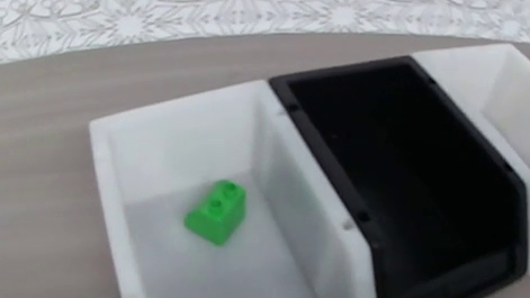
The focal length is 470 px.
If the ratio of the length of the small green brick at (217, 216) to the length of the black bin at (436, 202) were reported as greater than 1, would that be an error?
Yes

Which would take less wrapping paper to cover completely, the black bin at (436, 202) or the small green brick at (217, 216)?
The small green brick

